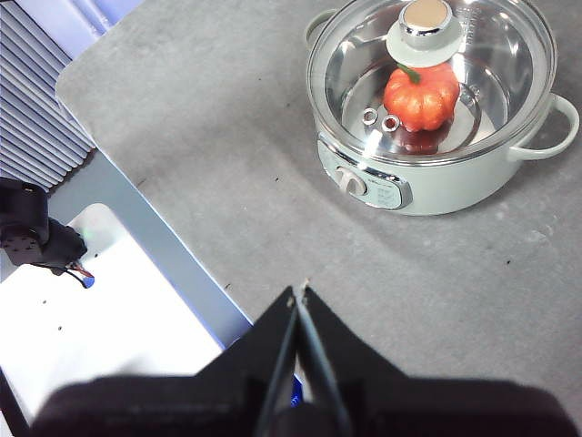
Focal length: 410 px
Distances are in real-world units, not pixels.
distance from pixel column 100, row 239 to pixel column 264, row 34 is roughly 41.2 cm
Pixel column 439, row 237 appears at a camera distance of 48.1 cm.
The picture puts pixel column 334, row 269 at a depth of 49.7 cm.
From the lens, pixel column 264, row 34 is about 67.7 cm away.
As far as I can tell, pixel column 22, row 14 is 122.7 cm from the camera.
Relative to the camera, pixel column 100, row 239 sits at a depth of 58.4 cm.
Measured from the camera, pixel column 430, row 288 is 46.2 cm away.
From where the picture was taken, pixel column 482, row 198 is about 45.3 cm away.
